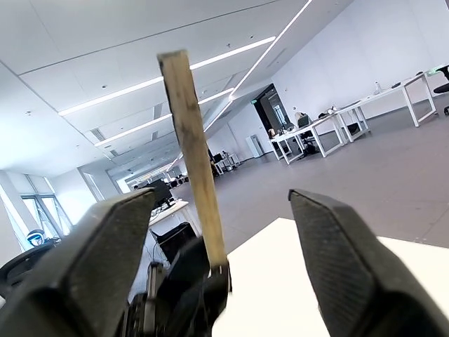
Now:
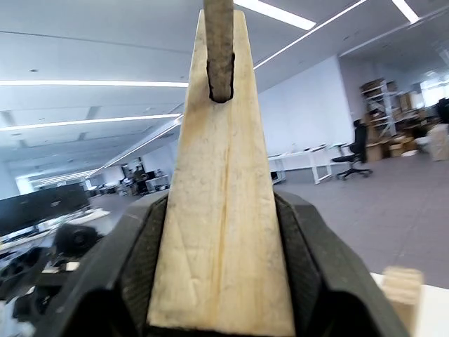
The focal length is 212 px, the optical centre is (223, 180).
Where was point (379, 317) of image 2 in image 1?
on the gripper
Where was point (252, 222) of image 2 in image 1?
moved
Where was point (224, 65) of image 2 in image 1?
moved
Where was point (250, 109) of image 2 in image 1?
moved
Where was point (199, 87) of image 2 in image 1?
moved
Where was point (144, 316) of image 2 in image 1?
on the gripper
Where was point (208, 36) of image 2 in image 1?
moved
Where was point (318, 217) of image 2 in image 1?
on the gripper
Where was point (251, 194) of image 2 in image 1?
moved
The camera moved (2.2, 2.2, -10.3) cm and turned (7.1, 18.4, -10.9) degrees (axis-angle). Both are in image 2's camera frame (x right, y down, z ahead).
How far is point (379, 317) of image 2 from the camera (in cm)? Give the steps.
In image 1: it moves with the camera, so can't triangulate
Depth ~ 4.5 cm
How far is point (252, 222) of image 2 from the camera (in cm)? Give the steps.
In image 1: it moved, so can't triangulate
Depth ~ 7.4 cm
